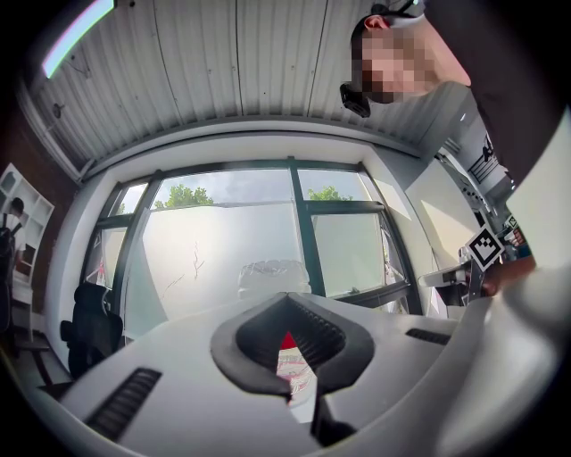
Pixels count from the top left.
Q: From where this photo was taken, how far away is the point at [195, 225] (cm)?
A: Estimated at 106.5cm.
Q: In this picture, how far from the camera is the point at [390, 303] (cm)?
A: Estimated at 100.2cm.
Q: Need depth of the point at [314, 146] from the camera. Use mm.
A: Maybe 1322mm.
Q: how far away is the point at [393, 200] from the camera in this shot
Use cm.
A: 108.5cm, roughly.
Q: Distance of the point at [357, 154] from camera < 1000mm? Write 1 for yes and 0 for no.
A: 0
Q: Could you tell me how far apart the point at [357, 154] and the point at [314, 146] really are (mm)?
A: About 570mm apart.
